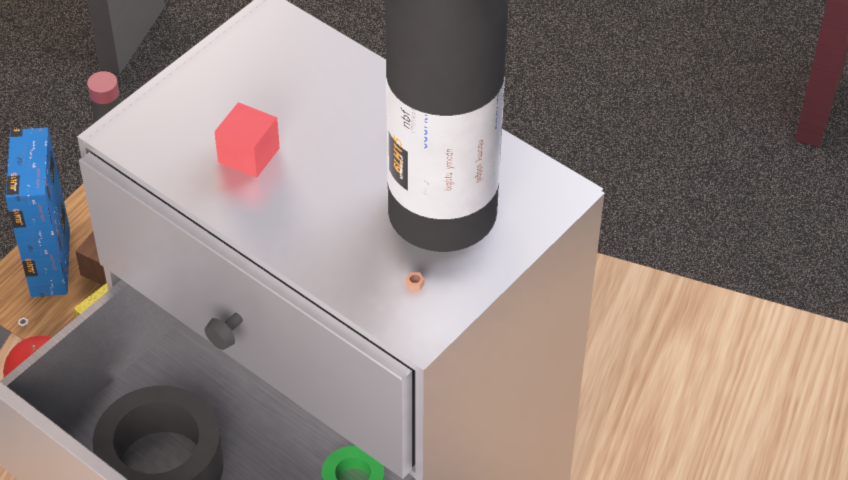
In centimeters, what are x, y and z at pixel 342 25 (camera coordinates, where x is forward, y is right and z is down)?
(348.3, -15.2, -40.1)

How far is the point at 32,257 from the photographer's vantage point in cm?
196.5

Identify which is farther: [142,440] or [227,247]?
[142,440]

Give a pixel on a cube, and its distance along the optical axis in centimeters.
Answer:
(247,139), 149.6 centimeters

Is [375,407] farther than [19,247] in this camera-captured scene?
No

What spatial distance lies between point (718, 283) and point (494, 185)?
1707 mm

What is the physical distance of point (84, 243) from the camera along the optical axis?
2012 millimetres

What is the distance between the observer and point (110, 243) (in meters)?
1.61

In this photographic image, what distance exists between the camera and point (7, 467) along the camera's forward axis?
1.68 m

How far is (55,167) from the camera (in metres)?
1.99

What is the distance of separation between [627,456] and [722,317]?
21.2 centimetres

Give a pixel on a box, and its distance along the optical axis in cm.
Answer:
[38, 211], 191.0 cm

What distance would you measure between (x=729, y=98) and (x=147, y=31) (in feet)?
3.53

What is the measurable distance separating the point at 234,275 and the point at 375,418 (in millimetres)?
160

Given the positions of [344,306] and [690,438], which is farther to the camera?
[690,438]

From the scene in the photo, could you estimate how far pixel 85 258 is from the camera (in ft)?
6.58

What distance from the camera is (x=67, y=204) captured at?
2101 millimetres

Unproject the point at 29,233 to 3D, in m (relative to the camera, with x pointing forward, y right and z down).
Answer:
(1.935, -0.409, -0.007)

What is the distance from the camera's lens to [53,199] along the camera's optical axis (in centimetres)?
195.6
